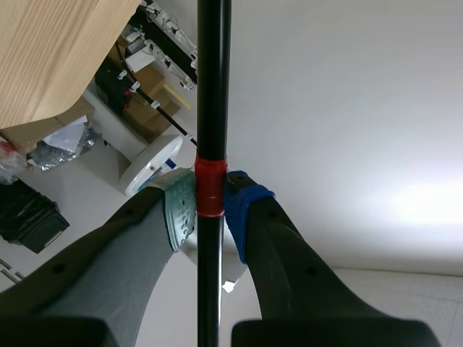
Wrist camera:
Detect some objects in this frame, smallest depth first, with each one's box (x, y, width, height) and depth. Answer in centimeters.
1. cardboard box: [0, 97, 95, 58], 144.6 cm
2. clear plastic bag: [0, 137, 27, 48], 152.6 cm
3. black plastic bin: [0, 180, 69, 74], 171.8 cm
4. clear plastic bag: [29, 128, 72, 44], 173.5 cm
5. black pole: [95, 43, 102, 103], 187.1 cm
6. cardboard box: [123, 90, 57, 52], 217.5 cm

